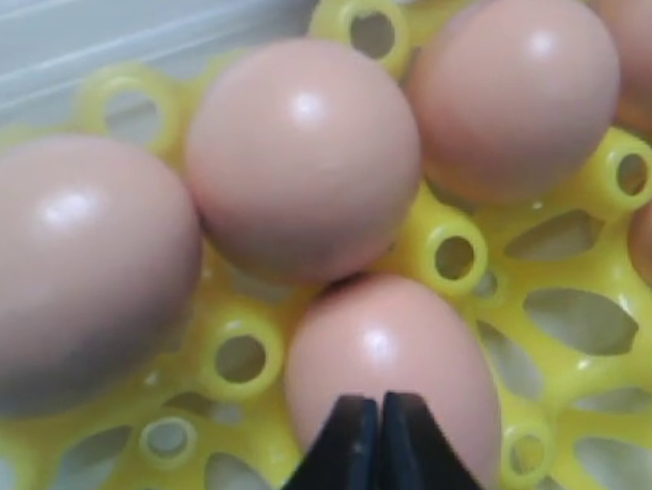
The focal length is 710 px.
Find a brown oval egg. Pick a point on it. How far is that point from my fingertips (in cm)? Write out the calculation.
Where the fingertips would meet: pixel (382, 444), depth: about 12.0 cm
Brown oval egg: pixel (63, 247), depth: about 10.3 cm
Ahead = object depth - fingertip depth = 10.3 - 12.0 = -1.7 cm
Right of the fingertips: about -4.5 cm
Down from the fingertips: about -3.3 cm
Straight-line distance = sqrt(ahead^2 + right^2 + down^2) = sqrt((-1.7)^2 + (-4.5)^2 + (-3.3)^2) = 5.8 cm
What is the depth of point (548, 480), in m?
0.197
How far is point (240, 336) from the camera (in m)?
0.139
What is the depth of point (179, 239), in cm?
11.4
